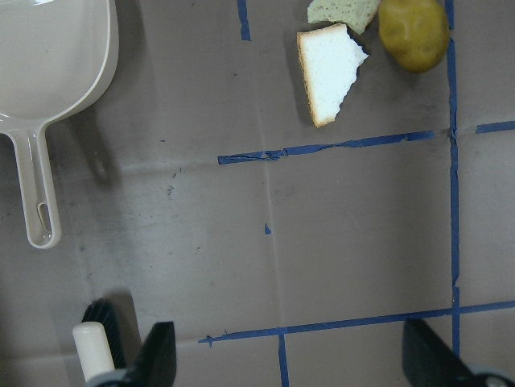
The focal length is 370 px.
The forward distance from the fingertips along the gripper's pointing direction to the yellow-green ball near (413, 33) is 24.5 cm.
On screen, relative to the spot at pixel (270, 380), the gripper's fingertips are higher.
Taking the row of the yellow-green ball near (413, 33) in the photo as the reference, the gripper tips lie below it.
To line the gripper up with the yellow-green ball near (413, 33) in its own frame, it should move 14.4 cm right and 19.9 cm up.
